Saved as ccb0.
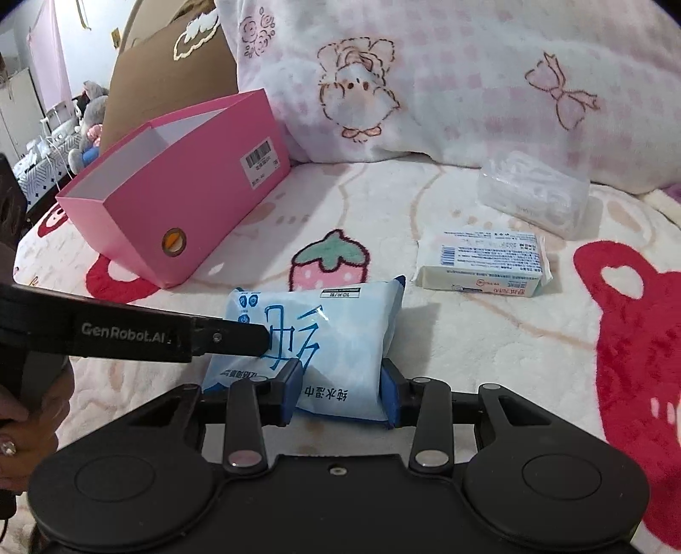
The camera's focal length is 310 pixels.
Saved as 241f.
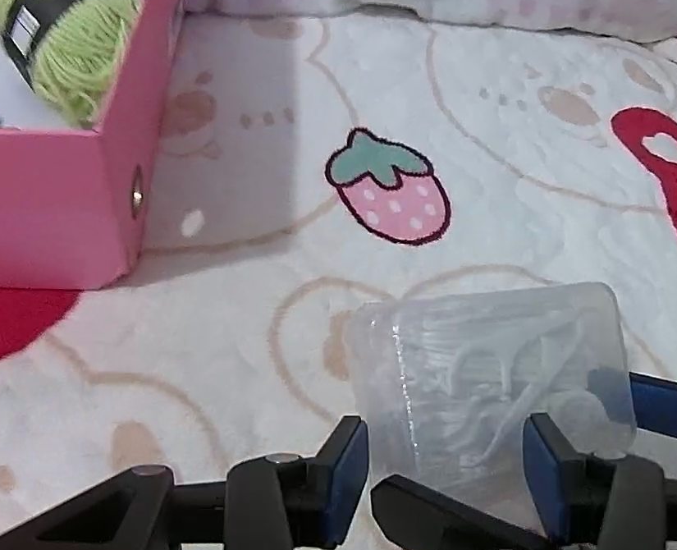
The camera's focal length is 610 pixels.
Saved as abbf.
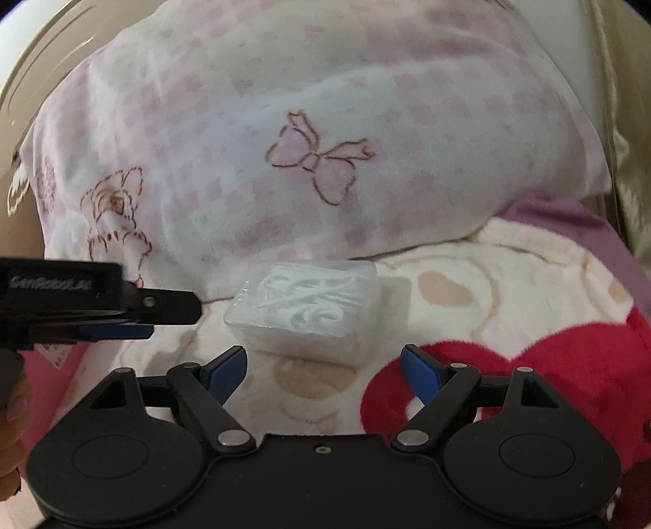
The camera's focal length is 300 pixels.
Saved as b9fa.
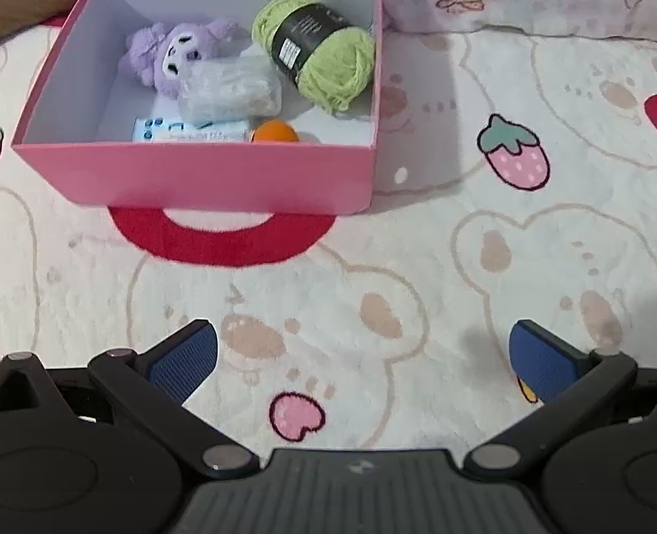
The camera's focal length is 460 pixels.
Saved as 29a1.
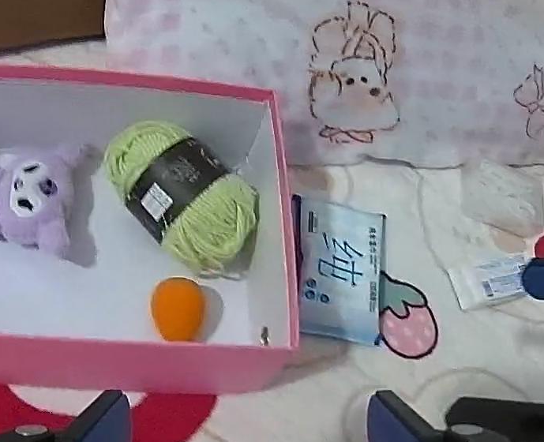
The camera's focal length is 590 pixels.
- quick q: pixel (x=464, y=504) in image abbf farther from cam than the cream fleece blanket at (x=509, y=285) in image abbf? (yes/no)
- No.
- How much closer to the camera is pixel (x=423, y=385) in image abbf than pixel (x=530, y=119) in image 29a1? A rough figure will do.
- 46cm.
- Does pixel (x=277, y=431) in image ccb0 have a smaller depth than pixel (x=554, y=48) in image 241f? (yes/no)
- Yes.
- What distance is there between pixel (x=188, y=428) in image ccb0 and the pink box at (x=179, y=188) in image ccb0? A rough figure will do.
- Approximately 23cm.
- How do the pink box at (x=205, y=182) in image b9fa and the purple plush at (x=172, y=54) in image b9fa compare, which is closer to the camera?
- The pink box.
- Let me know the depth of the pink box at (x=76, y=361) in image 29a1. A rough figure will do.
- Approximately 34cm.
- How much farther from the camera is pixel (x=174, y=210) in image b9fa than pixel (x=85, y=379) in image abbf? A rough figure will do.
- 17cm.
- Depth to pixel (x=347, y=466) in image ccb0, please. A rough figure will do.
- Approximately 6cm.
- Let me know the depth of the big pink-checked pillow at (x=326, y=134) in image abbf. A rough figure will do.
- Approximately 19cm.
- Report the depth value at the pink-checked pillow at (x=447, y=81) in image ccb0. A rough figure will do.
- Approximately 24cm.
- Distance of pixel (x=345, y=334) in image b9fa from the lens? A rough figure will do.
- Approximately 34cm.
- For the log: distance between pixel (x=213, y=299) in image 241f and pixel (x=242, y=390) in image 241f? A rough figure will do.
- Approximately 5cm.
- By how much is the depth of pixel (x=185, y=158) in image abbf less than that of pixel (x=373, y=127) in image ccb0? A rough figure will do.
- 7cm.
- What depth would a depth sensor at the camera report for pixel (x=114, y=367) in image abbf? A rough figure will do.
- Approximately 22cm.
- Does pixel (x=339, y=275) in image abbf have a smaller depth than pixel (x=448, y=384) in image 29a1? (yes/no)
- Yes.
